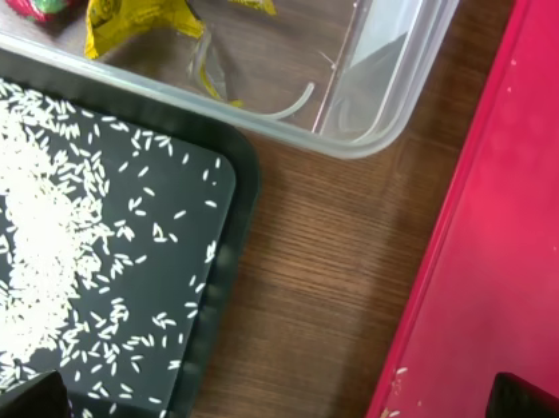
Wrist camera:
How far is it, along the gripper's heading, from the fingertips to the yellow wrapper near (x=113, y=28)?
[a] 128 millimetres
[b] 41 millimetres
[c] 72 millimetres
[a] 128 millimetres
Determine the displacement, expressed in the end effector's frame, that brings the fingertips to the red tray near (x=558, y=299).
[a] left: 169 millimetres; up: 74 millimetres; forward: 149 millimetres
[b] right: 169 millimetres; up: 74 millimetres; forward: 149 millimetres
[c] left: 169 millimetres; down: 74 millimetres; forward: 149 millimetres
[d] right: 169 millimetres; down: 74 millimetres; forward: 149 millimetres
[d] right: 169 millimetres; down: 74 millimetres; forward: 149 millimetres
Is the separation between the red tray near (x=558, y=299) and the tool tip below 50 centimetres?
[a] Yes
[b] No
[a] Yes
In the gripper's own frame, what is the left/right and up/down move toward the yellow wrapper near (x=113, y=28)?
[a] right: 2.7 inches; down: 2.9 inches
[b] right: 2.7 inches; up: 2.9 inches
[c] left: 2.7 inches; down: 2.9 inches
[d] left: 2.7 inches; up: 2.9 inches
[d] left: 2.7 inches; up: 2.9 inches
